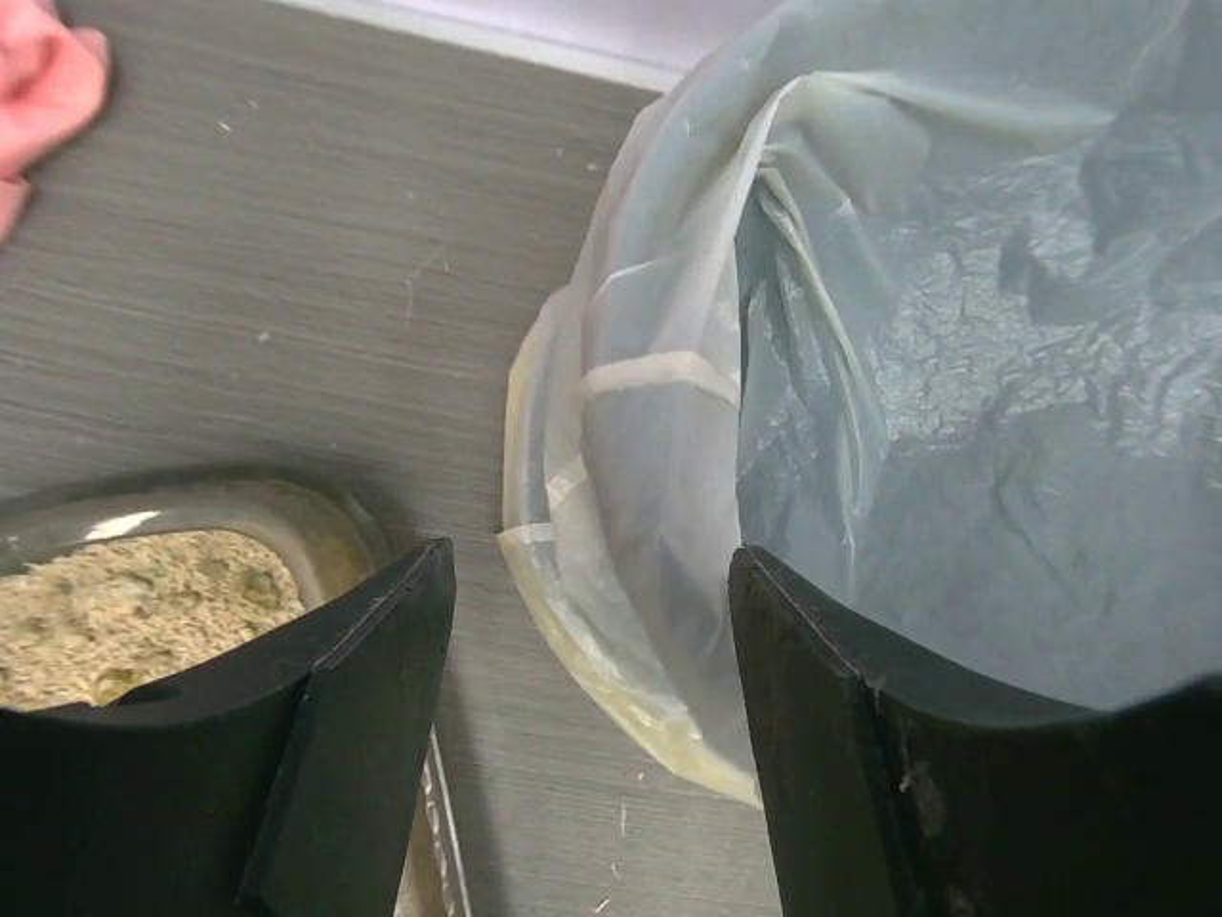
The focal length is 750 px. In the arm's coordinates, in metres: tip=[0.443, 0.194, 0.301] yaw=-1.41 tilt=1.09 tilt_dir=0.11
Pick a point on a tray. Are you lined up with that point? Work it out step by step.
Tray: at (329, 543)
Where the gripper would land if lowered straight down: (548, 600)
Offset right in the picture ≈ -0.096 m
Offset up in the picture ≈ 0.021 m
Picture right, in the arm's axes = (cos(yaw), sin(yaw)) = (cos(-1.41), sin(-1.41)) = (0.160, -0.987)
Picture up, in the arm's axes = (-sin(yaw), cos(yaw)) = (0.987, 0.160)
Move = offset right · picture right + offset up · picture up = -0.096 · (0.160, -0.987) + 0.021 · (0.987, 0.160) = (0.005, 0.098) m
Goal = tip + move = (0.443, 0.194) + (0.005, 0.098) = (0.448, 0.292) m
Length of the move = √(0.005² + 0.098²) = 0.098 m
Lined up (within 0.02 m)? 0.098 ≥ 0.02, so no
